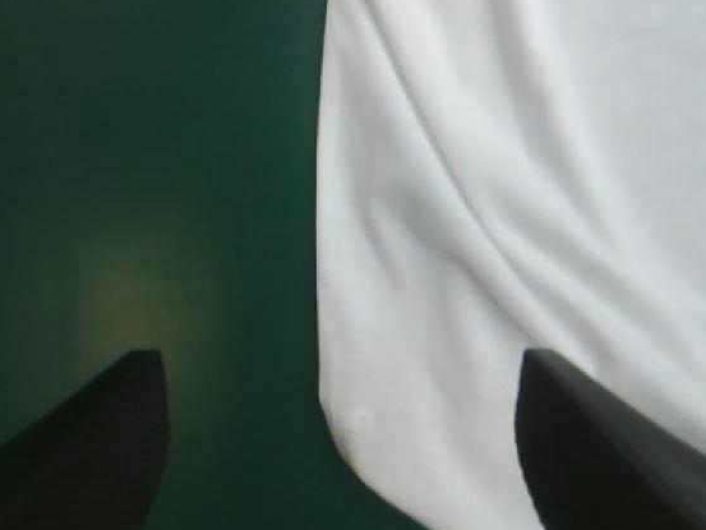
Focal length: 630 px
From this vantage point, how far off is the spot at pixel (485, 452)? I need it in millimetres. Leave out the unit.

274

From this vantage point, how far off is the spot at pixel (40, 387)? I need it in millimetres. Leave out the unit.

281

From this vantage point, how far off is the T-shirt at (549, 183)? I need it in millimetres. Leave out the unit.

258

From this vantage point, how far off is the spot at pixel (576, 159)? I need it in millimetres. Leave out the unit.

257

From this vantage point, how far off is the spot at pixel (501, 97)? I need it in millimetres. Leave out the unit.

254

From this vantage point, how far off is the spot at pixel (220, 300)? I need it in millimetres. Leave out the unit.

272

